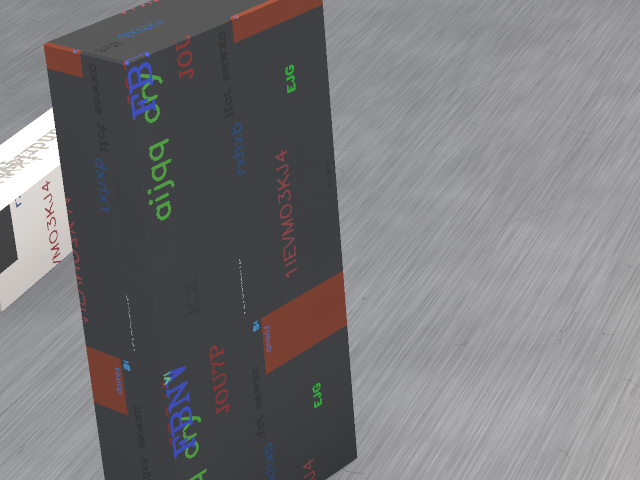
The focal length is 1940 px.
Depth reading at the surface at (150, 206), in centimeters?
Roughly 57.3 centimeters from the viewpoint.
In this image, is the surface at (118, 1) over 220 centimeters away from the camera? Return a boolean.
False
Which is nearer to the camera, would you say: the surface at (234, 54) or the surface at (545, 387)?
Pretty sure it's the surface at (234, 54).
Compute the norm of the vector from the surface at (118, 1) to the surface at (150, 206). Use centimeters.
Roughly 62.8 centimeters.
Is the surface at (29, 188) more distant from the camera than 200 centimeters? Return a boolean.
False
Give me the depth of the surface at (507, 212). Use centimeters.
It's about 86.2 centimeters away.
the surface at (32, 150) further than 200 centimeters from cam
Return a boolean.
False
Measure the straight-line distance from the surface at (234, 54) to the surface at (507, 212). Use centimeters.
They're about 30.0 centimeters apart.
